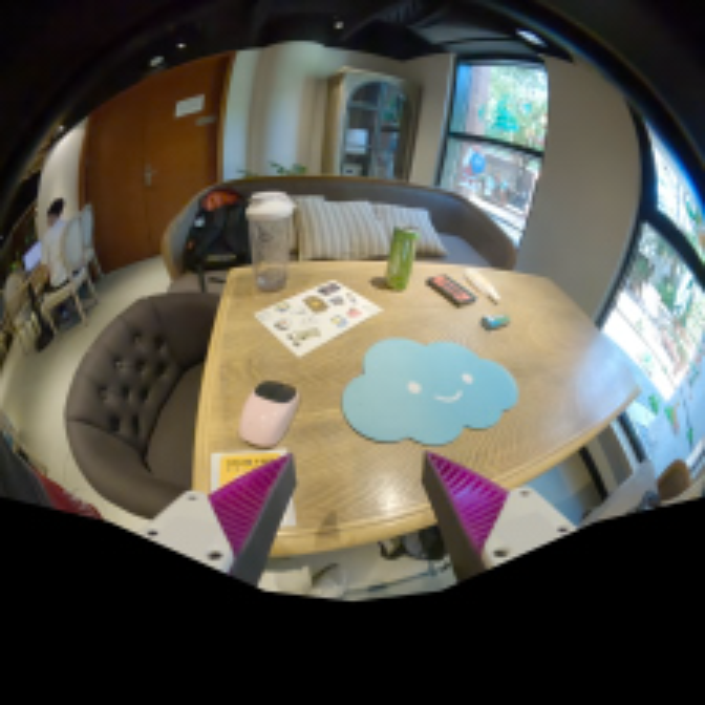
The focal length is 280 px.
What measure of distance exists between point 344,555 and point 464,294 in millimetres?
894

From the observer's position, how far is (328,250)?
1215mm

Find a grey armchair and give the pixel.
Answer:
(133, 379)

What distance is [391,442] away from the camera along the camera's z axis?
347 mm

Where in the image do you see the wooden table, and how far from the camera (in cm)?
(536, 354), 51.4 cm

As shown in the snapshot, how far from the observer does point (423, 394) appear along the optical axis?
40.8 cm

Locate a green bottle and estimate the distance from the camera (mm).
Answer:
(401, 259), 578 mm

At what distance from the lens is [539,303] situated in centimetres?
70.2

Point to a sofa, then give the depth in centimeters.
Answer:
[344,190], 144.5 centimeters

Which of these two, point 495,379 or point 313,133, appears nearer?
point 495,379

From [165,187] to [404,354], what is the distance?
10.274 feet

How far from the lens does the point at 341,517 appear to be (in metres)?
0.27

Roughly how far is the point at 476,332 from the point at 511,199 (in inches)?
67.58

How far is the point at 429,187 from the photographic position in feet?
5.03

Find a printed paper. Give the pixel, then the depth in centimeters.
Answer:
[316, 313], 53.5 centimeters

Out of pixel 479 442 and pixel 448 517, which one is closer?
pixel 448 517

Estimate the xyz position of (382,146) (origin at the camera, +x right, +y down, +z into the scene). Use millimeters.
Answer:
(300, -2102, 2221)

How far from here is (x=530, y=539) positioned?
58 mm

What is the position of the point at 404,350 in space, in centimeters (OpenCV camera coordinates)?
(9.0, -0.2, 47.7)

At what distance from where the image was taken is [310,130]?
2089 millimetres

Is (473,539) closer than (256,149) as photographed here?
Yes

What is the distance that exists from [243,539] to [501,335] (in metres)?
0.61
